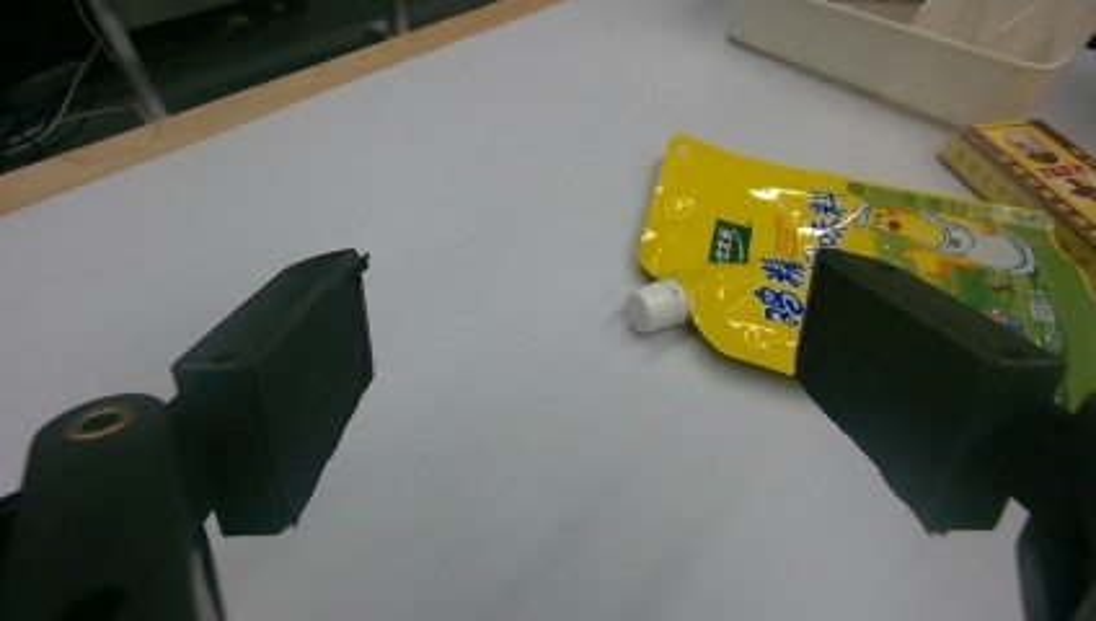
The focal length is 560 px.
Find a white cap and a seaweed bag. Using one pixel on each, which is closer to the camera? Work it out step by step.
White cap: at (655, 306), depth ~ 23.9 cm
Seaweed bag: at (743, 216), depth ~ 29.6 cm
Compare the depths: 23.9 < 29.6
Answer: white cap
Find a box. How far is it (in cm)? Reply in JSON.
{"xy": [1017, 161], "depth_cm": 31.4}
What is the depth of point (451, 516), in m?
0.195
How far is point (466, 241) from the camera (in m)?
0.287
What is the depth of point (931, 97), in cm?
36.9
